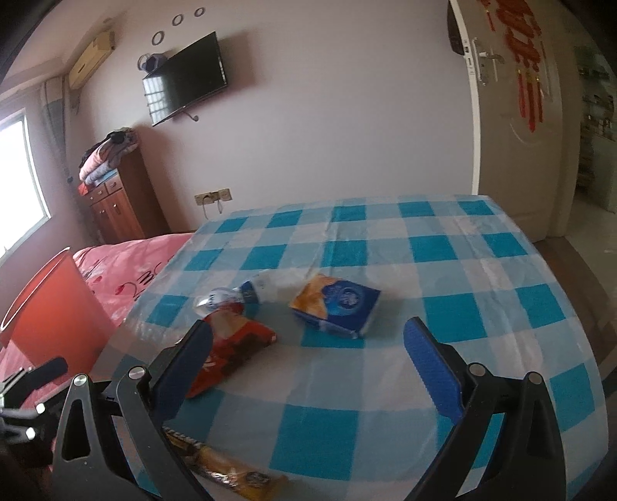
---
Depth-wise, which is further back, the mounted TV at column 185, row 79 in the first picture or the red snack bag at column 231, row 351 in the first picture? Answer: the mounted TV
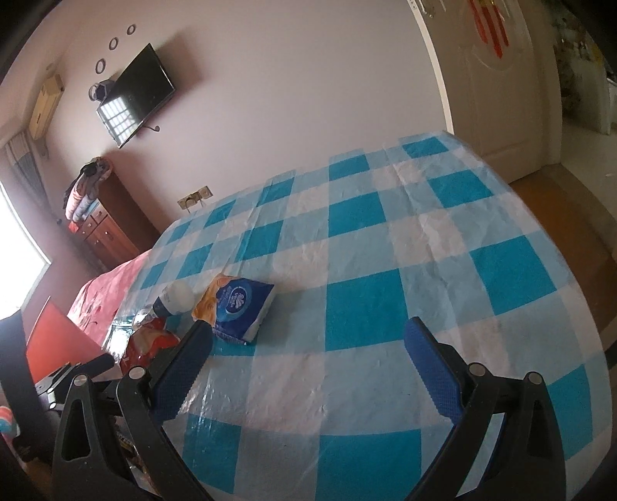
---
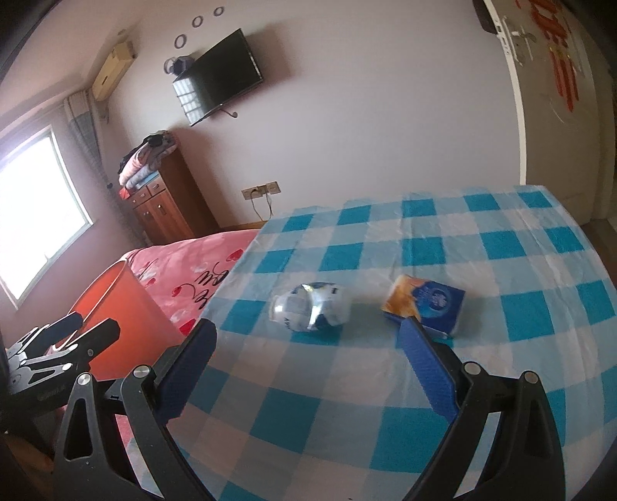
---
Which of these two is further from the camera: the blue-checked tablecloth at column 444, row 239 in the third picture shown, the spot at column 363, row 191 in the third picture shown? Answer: the spot at column 363, row 191 in the third picture shown
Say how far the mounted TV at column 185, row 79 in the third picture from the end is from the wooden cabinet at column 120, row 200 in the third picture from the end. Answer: approx. 1138 mm
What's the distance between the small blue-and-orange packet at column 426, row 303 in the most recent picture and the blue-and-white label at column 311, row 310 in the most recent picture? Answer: approx. 117 mm
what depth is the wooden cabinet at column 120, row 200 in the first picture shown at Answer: approx. 1489 mm
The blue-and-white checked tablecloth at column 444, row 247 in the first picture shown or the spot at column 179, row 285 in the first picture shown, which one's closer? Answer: the blue-and-white checked tablecloth at column 444, row 247 in the first picture shown
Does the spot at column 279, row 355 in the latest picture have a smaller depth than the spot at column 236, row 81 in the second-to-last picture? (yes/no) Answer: yes
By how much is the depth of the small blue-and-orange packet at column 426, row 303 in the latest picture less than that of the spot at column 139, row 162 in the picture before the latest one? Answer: 1181 mm
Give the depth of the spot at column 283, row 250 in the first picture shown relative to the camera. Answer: approx. 335 mm
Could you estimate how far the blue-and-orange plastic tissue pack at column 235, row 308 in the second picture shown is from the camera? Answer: approx. 183 mm
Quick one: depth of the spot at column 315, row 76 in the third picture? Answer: approx. 1063 mm
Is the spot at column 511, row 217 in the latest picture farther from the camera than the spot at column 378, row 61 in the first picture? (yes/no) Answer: no
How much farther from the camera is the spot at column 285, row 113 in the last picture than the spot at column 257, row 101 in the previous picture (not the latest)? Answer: 178 mm
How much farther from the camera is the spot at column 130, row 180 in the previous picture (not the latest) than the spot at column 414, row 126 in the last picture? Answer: 430 mm
